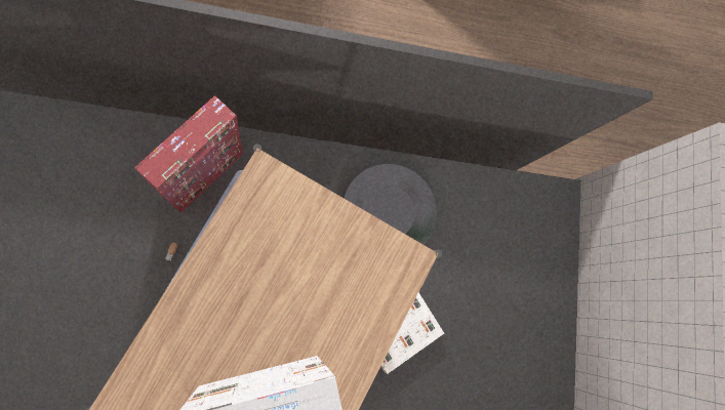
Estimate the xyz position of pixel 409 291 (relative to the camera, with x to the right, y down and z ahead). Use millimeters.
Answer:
(68, 125, 790)

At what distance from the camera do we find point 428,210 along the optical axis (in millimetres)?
1358

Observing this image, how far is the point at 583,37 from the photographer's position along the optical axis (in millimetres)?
2285

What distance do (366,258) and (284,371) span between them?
19.8cm

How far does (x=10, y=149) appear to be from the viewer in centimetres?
123.8

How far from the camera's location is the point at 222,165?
48.98 inches

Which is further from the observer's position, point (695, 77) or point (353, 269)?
point (695, 77)

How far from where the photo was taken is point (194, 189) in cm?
120.7

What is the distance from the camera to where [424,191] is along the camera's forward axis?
1363 millimetres

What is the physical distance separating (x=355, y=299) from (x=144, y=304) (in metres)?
0.660

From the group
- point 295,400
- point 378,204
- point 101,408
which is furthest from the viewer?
point 378,204

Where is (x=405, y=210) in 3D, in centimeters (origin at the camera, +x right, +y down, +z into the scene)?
(10.7, 1.4, 136.1)

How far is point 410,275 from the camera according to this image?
0.794 meters

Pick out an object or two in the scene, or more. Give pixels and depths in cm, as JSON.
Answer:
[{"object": "box", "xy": [194, 155], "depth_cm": 102.4}, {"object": "plate", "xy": [396, 199], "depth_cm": 136.1}]

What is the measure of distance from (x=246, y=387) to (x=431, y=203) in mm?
831

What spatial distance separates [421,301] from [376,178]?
12.53 inches

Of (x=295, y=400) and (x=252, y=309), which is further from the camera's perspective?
(x=252, y=309)

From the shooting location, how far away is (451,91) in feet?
4.352
